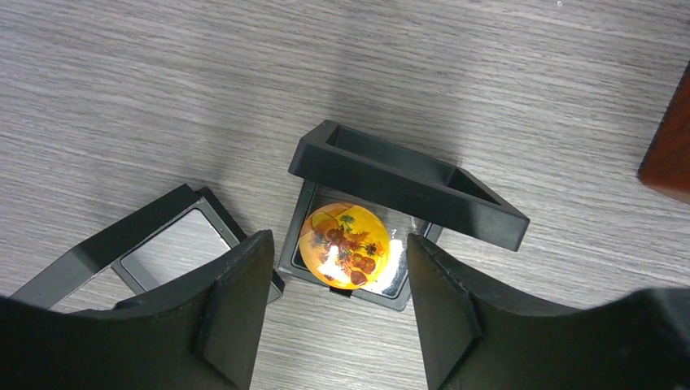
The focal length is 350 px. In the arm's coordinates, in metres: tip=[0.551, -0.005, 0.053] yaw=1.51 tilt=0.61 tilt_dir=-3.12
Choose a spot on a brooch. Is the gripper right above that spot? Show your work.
Brooch: pixel (345, 256)
Spot straight below the gripper: (338, 231)
Offset right in the image ≈ 0.003 m
Offset up in the image ≈ -0.012 m
Image right, in the arm's axes = (cos(yaw), sin(yaw)) = (cos(1.51), sin(1.51)) = (0.061, 0.998)
Image up, in the arm's axes = (-sin(yaw), cos(yaw)) = (-0.998, 0.061)
Move = offset right × image right + offset up × image up = 0.003 × (0.061, 0.998) + (-0.012) × (-0.998, 0.061) = (0.012, 0.002) m
New position = tip + move = (0.551, -0.005) + (0.012, 0.002) = (0.563, -0.003) m
Distance to move = √(0.012² + 0.002²) = 0.012 m
Lined up (within 0.02 m)? 0.012 < 0.02, so yes
